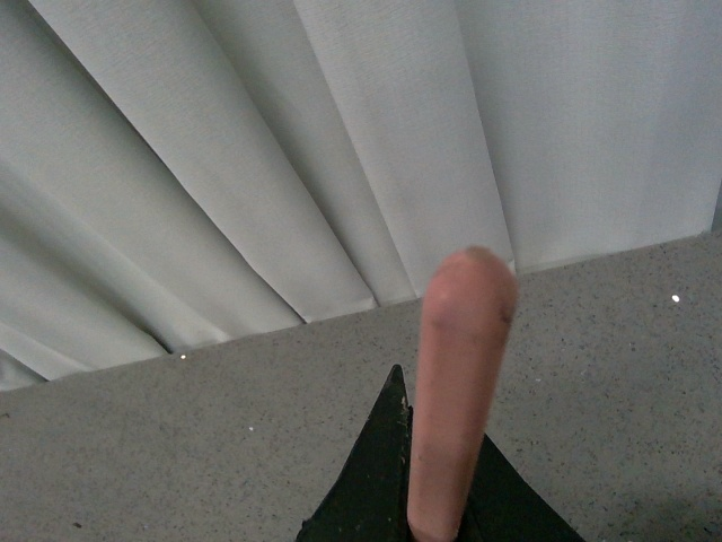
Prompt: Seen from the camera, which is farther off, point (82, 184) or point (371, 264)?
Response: point (371, 264)

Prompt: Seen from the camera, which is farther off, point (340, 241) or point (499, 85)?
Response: point (340, 241)

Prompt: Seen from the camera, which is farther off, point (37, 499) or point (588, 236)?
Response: point (37, 499)

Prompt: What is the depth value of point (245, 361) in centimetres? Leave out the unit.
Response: 48.3

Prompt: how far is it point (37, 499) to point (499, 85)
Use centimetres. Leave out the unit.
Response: 59.5

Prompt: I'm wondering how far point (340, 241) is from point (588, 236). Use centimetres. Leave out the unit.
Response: 22.3

